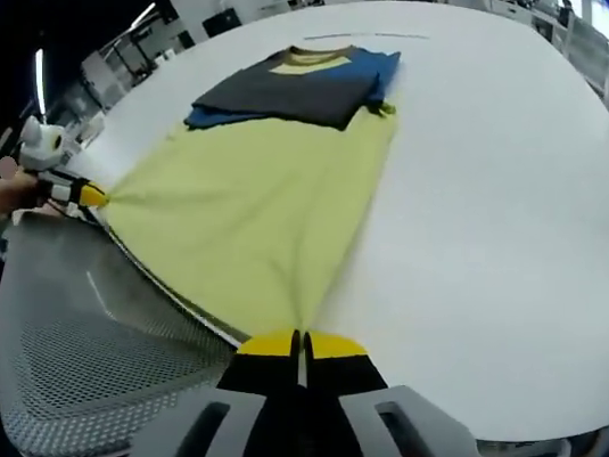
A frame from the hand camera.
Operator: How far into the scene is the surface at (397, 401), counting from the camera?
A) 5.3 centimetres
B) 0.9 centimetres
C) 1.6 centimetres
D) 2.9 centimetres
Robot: A
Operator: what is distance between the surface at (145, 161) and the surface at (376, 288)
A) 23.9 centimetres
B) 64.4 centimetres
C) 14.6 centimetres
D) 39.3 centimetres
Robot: D
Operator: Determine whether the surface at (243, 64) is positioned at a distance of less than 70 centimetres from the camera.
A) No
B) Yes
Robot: B
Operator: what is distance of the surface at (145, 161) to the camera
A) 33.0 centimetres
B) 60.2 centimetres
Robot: A
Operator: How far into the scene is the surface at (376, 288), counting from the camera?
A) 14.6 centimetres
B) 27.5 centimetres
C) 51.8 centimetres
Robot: A
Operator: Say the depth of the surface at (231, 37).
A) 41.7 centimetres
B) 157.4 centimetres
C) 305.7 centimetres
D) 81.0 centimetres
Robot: D
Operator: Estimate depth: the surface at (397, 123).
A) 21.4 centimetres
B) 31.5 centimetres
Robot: A
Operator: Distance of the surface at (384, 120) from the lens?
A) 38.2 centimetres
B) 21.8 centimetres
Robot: B
